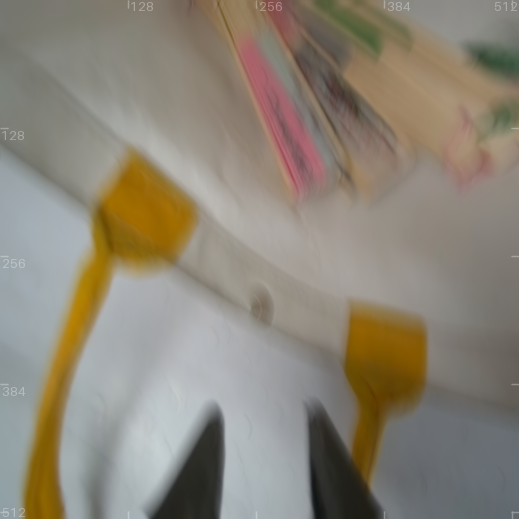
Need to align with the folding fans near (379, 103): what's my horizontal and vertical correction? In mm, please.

right 70 millimetres and up 88 millimetres

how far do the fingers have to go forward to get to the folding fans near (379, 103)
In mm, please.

146 millimetres

